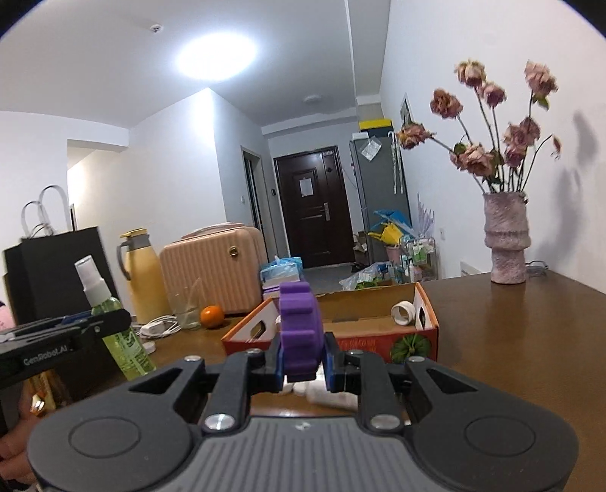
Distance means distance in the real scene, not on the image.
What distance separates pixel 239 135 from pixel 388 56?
7.423ft

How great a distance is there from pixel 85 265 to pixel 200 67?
9.834 feet

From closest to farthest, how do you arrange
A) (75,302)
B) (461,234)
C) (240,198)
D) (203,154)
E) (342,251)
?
(75,302), (461,234), (203,154), (240,198), (342,251)

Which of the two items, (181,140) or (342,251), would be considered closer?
(181,140)

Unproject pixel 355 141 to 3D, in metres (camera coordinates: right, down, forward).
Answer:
(0.592, -1.519, 2.969)

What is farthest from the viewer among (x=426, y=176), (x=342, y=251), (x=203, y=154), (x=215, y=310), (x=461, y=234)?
(x=342, y=251)

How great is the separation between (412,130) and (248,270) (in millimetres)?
525

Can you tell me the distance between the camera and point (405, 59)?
1588mm

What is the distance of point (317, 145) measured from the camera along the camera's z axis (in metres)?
4.661

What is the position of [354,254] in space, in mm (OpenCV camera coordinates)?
(885, -331, 4959)

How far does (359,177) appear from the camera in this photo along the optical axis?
3050 millimetres

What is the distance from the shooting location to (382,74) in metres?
2.577

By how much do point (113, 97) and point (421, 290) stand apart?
337.4 cm

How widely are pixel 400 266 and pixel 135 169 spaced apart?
3.384m

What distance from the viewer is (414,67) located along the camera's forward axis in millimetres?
1469

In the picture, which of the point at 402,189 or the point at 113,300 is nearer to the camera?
the point at 113,300

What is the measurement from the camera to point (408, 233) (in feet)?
8.075

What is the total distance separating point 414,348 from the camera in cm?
35.2

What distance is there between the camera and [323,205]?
16.035 ft

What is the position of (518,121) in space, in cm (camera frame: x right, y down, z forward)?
(69.4, -49.2, 61.1)

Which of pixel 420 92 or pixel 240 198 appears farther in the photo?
pixel 240 198

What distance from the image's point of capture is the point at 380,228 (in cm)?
296.8

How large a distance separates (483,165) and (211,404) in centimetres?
59.5
